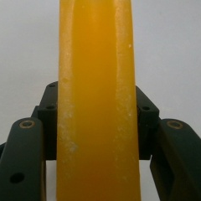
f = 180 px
Comparing how far the bar at (96, 63) and the surface at (136, 49) are from the camera, the nearer is the bar at (96, 63).
The surface at (175, 36) lies at roughly 8 inches from the camera.
Looking at the surface at (63, 155) and the surface at (187, 111), what sits nearer the lens is the surface at (63, 155).
